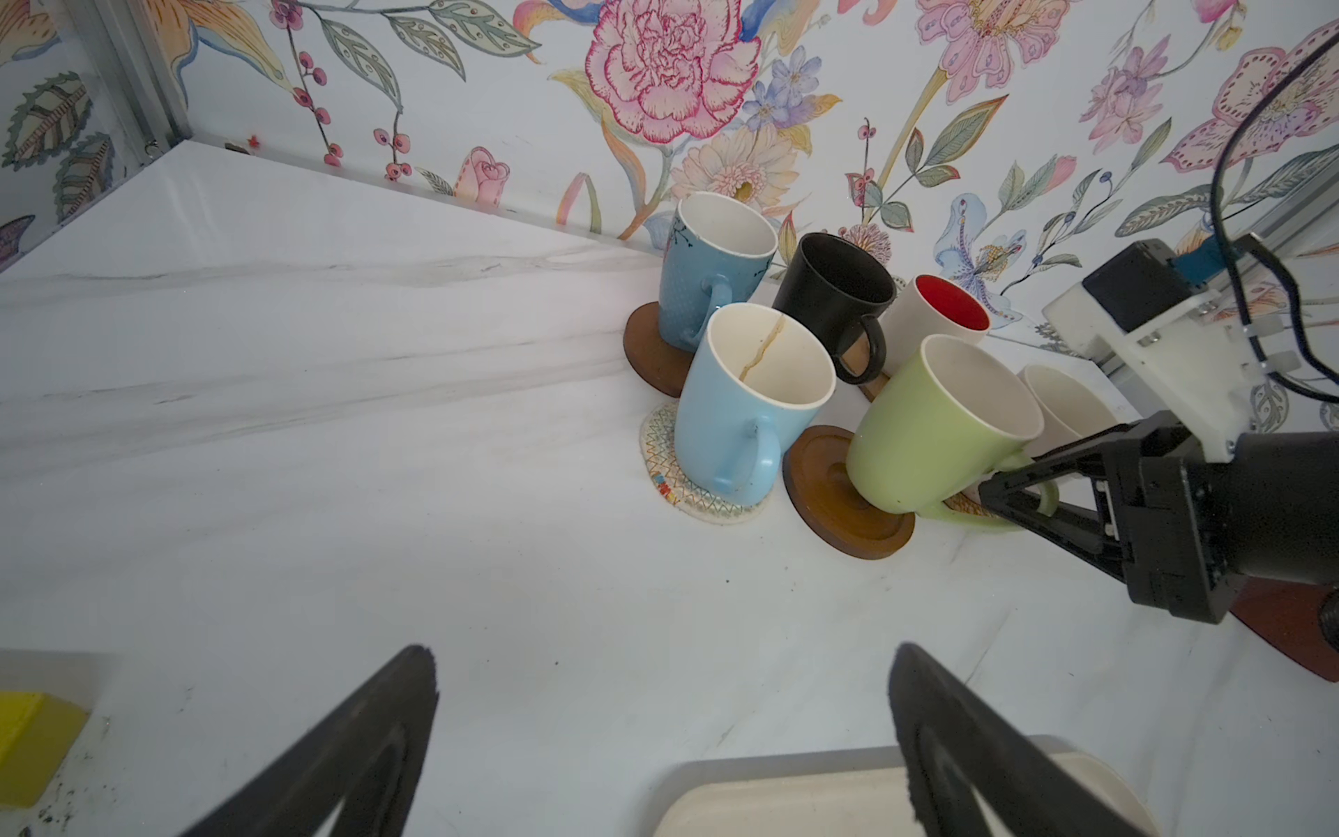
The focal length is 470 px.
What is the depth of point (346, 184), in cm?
43.1
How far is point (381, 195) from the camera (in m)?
0.437
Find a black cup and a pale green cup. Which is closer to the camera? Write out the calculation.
Black cup: at (830, 291), depth ≈ 35.9 cm
Pale green cup: at (950, 423), depth ≈ 27.0 cm
Comparison: 27.0 < 35.9
Answer: pale green cup
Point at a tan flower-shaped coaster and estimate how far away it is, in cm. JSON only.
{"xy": [699, 503], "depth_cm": 32.3}
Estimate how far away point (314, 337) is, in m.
0.322
